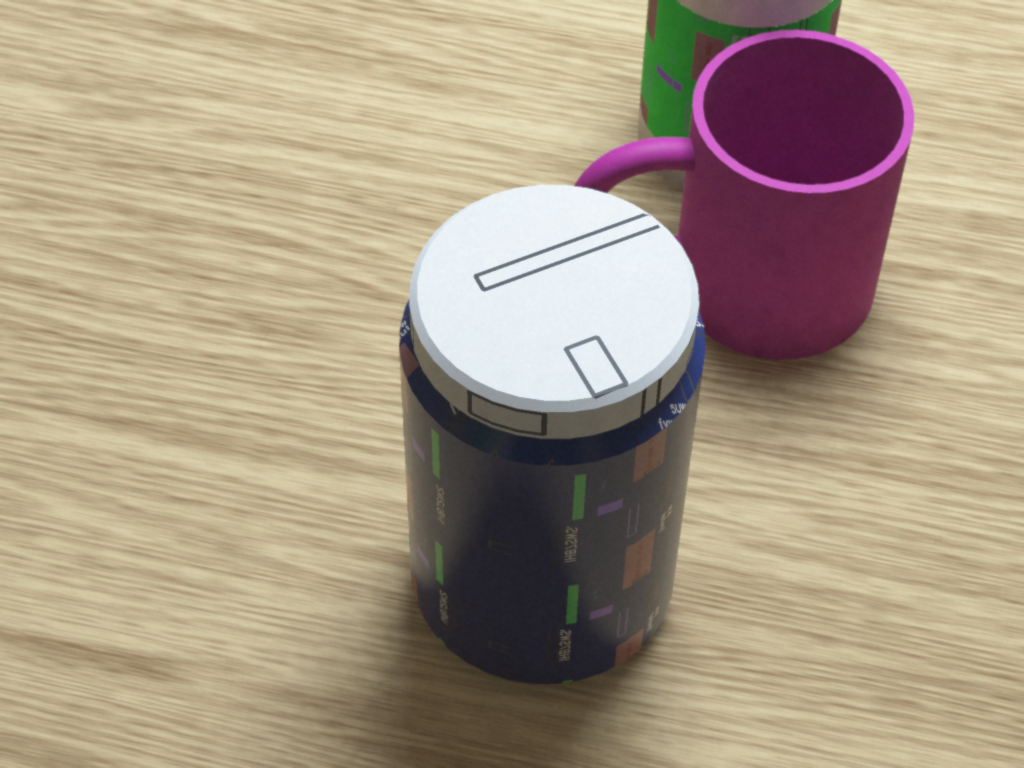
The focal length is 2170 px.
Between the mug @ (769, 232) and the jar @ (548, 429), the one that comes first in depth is the jar.
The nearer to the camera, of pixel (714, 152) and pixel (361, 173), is pixel (714, 152).
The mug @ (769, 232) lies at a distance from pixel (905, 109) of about 5.5 centimetres.
